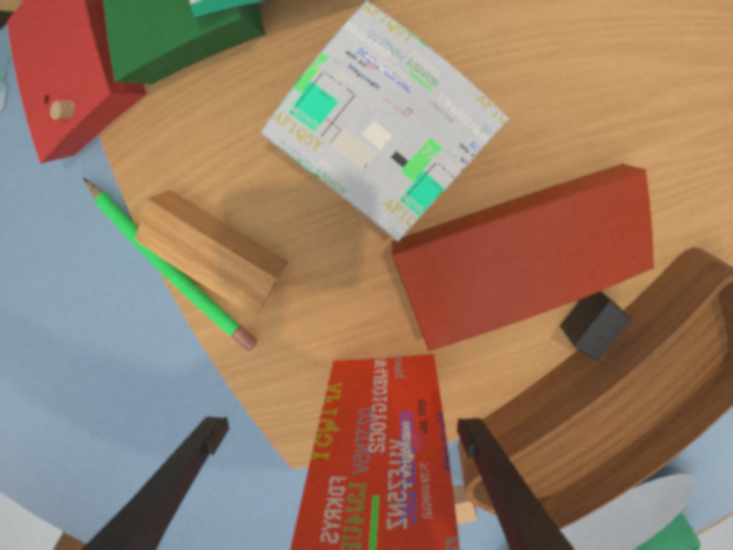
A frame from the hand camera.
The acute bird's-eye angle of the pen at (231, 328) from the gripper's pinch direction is 46°.
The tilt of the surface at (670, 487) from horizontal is 22°.
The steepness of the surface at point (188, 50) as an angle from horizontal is 89°.
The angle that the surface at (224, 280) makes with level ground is 0°.
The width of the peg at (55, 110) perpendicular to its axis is 0.8 centimeters.
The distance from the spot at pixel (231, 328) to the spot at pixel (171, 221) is 6.4 centimeters.
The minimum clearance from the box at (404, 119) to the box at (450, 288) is 0.6 centimeters.
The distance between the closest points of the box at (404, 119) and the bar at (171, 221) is 4.6 centimeters.
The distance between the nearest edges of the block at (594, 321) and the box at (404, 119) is 9.5 centimeters.
